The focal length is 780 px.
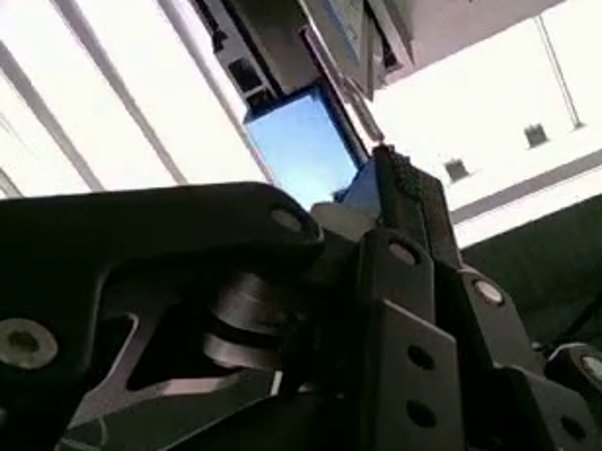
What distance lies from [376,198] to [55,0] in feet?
0.802

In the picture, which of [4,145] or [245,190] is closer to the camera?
[245,190]

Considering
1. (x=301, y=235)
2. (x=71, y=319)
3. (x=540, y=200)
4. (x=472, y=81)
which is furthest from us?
(x=540, y=200)

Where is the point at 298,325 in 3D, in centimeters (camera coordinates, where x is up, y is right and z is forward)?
(-1.5, 0.0, 11.3)

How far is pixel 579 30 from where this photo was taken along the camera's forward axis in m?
0.328

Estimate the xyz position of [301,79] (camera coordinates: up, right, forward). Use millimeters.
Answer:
(35, 0, 187)

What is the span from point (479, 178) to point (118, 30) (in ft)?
0.581

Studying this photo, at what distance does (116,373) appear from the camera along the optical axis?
10.0 cm

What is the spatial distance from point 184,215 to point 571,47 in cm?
27.4

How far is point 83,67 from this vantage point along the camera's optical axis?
351mm

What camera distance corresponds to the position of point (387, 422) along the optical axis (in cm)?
7.8

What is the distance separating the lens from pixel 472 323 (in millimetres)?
115

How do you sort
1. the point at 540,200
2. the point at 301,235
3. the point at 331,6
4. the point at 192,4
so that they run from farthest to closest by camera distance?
the point at 540,200, the point at 331,6, the point at 192,4, the point at 301,235

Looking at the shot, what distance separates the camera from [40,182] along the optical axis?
0.382 metres

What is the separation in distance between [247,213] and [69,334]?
3.8 centimetres

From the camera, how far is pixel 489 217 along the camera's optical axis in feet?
1.225

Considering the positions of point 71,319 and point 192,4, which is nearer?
point 71,319

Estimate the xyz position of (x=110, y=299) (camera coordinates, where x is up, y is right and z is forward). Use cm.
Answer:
(-0.9, -2.3, 9.3)

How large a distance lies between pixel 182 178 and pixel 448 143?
0.128 m

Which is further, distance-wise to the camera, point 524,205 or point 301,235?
point 524,205

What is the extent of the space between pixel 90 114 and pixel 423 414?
30.8 centimetres

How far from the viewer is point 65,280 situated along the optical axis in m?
0.085

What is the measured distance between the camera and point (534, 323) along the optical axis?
138.2 centimetres
